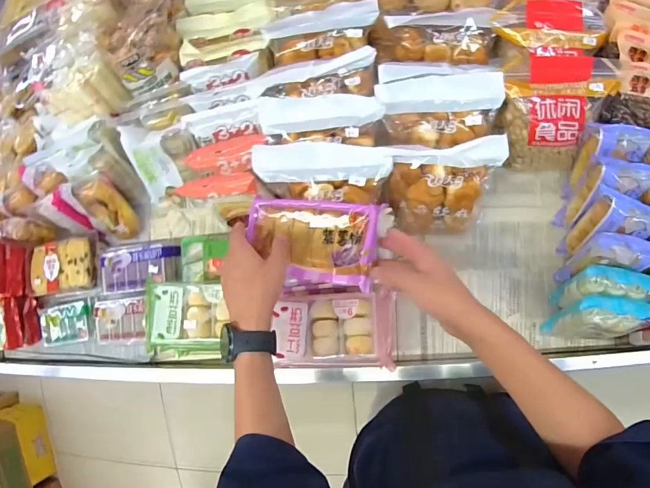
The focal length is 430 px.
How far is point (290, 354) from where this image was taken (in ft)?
1.856

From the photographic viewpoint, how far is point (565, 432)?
1.167 ft

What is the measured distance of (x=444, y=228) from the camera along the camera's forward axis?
0.642m

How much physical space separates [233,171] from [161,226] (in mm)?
254

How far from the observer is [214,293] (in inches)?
23.72

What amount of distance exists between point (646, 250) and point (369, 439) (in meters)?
0.493

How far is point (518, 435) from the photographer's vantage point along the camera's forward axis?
16.39 inches

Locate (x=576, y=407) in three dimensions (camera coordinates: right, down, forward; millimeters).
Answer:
(253, 164, 354)

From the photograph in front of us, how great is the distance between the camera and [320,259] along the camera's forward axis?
1.859ft

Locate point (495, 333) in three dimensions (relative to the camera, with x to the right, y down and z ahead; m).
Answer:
(0.171, 0.089, 0.398)

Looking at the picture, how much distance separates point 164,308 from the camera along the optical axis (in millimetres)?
615

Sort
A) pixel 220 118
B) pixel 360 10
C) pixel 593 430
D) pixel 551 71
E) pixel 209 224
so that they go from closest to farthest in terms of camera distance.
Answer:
pixel 593 430
pixel 551 71
pixel 360 10
pixel 220 118
pixel 209 224

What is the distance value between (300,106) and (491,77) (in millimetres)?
258

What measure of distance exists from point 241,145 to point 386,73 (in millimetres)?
230

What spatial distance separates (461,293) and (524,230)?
31.3 centimetres

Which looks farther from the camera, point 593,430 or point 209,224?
point 209,224

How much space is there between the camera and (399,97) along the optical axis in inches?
21.56

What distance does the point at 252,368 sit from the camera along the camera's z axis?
44.2 centimetres

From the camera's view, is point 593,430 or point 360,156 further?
point 360,156

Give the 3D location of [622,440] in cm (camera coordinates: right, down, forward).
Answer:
(27.4, 18.1, 29.5)

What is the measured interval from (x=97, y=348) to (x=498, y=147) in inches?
32.53

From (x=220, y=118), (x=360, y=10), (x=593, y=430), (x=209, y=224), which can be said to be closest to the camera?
(x=593, y=430)
